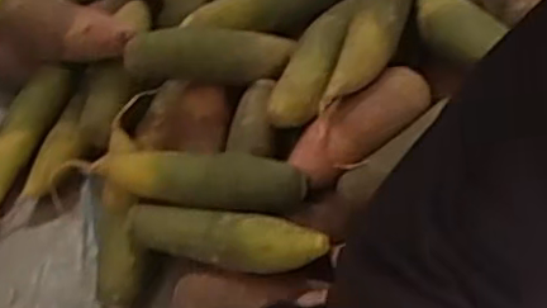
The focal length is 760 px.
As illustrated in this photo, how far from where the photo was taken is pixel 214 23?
82.5cm

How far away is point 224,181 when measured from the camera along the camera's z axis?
2.463 feet

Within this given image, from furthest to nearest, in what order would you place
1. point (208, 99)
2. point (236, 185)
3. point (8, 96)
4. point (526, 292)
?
point (8, 96) → point (208, 99) → point (236, 185) → point (526, 292)

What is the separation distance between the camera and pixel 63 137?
0.834 m

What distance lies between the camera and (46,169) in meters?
0.828

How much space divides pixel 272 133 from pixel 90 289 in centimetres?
25.7

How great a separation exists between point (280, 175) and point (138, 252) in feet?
0.533

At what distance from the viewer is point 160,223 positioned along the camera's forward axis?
74.6 cm

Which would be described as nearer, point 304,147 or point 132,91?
point 304,147

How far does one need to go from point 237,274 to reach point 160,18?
1.153 feet

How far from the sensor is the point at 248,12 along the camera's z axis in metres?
0.837

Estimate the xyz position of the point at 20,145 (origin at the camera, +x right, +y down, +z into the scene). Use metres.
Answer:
(-0.288, -0.010, 0.846)

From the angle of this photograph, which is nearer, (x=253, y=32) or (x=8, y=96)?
(x=253, y=32)

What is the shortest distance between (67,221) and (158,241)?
0.526 ft

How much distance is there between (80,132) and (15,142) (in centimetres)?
7.9

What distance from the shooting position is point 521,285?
23.7 centimetres

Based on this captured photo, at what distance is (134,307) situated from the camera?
0.756m

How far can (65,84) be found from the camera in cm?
84.3

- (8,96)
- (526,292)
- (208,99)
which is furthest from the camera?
(8,96)

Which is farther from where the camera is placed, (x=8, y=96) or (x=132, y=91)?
(x=8, y=96)

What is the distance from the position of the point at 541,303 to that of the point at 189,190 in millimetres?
541

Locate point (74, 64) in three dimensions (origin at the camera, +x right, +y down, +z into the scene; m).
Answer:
(-0.231, -0.104, 0.869)

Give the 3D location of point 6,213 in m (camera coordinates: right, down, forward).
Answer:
(-0.301, 0.067, 0.835)
